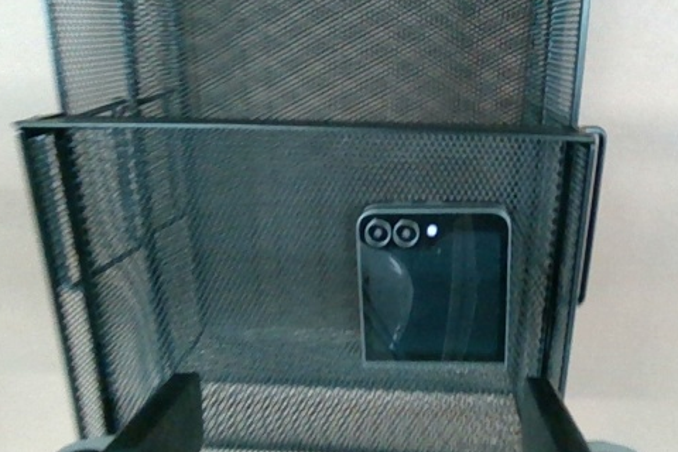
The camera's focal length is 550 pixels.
The planar move that aligns the end effector with the basket at x=301, y=34 is 2.2 inches to the left and 5.5 inches up.
Counting only the direction the gripper points, the basket at x=301, y=34 is ahead of the jaw tips by 8.7 inches.
